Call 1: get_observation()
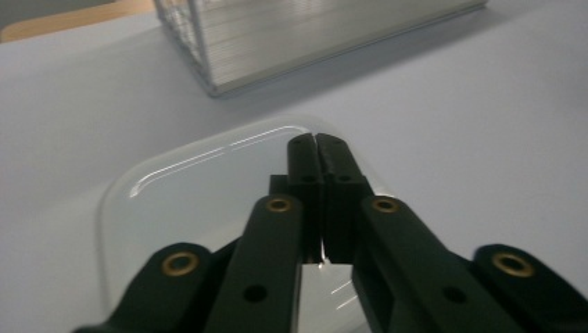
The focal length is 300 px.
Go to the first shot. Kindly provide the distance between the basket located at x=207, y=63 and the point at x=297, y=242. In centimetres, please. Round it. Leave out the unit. 23
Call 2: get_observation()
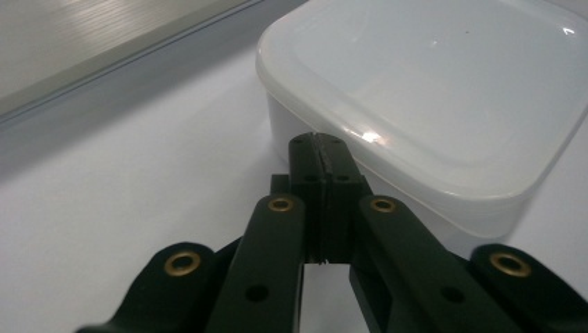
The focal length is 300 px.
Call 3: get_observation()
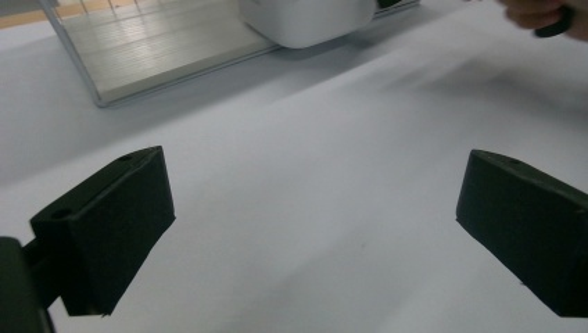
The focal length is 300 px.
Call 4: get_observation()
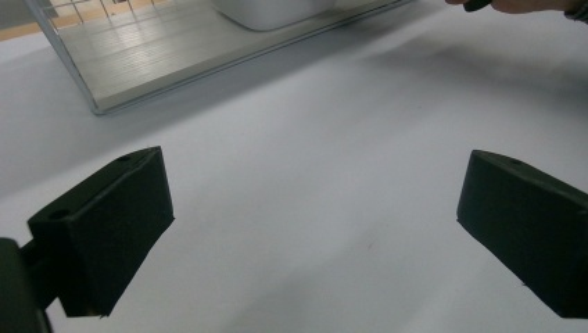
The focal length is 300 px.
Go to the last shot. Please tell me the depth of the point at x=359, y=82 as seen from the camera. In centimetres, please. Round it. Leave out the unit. 26
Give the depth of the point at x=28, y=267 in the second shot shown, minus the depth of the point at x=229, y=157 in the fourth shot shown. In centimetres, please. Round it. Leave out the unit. -7
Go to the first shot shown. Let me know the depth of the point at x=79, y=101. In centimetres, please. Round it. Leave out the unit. 27
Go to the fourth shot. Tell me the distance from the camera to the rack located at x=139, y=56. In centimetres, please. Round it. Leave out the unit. 27
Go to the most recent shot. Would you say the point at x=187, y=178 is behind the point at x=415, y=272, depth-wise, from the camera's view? yes
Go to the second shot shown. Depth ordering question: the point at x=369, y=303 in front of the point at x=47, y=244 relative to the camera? yes
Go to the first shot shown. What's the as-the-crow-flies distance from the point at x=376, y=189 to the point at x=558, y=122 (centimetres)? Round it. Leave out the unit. 20
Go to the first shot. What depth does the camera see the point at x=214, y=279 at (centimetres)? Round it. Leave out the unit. 6
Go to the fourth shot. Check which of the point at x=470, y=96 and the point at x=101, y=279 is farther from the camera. point at x=470, y=96
